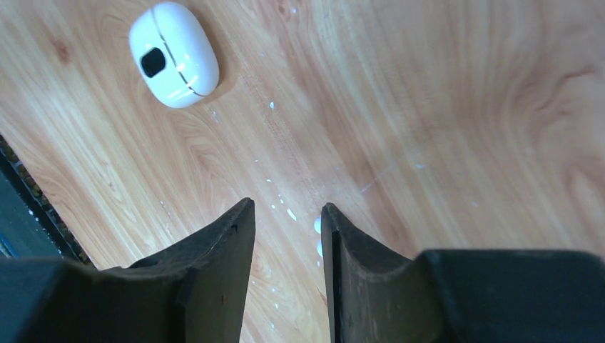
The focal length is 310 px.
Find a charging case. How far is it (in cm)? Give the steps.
Pixel: (170, 49)
Edge pixels: (140, 71), (207, 38)
Size in pixels = √((207 - 140)² + (71 - 38)²) = 75 px
True size ≈ 4.3 cm
Distance = focal length · true size / size in pixels = 310 · 4.3 / 75 = 17.8 cm
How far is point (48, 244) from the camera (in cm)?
29.7
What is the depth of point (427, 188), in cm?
16.7
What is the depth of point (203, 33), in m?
0.17
